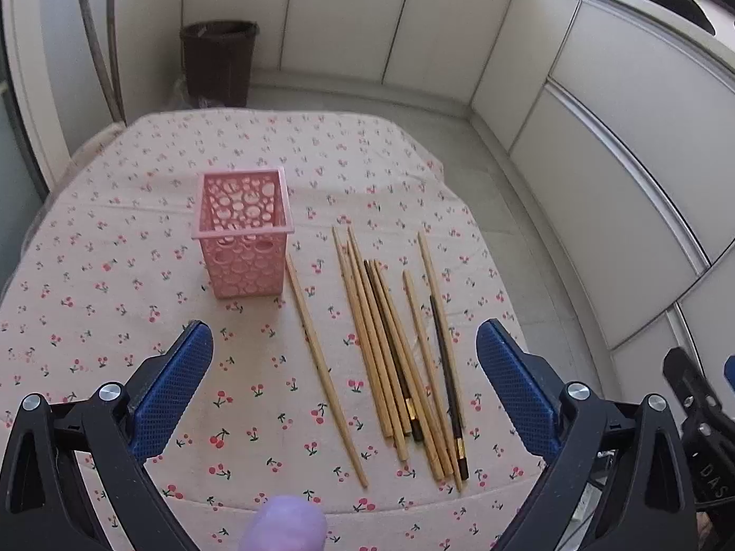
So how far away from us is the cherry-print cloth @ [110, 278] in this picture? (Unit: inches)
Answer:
10.8 inches
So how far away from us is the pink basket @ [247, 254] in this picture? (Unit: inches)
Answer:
9.8 inches
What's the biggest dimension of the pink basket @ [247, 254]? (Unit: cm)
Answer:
11.5 centimetres
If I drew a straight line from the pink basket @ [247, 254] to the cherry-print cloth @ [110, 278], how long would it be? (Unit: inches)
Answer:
6.9 inches
